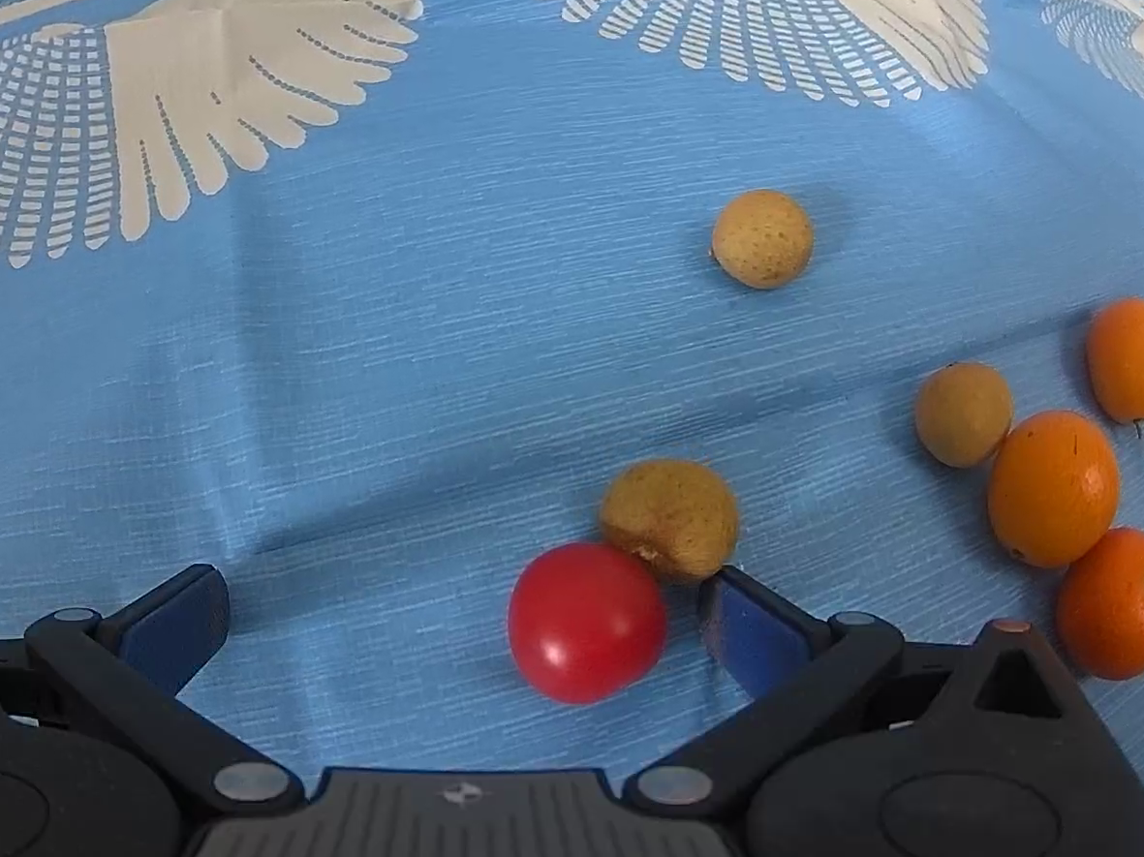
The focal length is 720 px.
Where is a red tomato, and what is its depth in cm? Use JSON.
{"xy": [587, 614], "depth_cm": 12.3}
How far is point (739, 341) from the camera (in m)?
0.17
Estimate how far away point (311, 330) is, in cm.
17.8
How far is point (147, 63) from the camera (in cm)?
22.5
